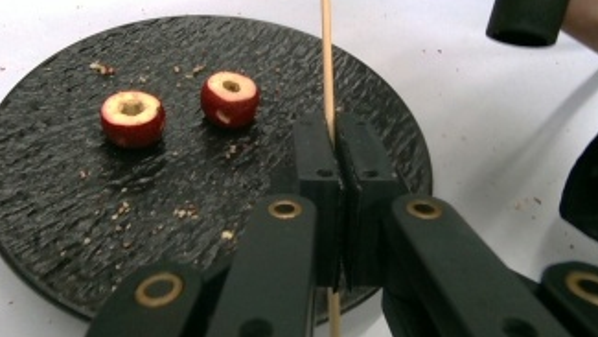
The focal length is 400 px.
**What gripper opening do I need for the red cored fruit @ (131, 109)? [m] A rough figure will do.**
About 0.03 m

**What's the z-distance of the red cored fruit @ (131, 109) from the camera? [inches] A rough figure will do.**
About 8 in

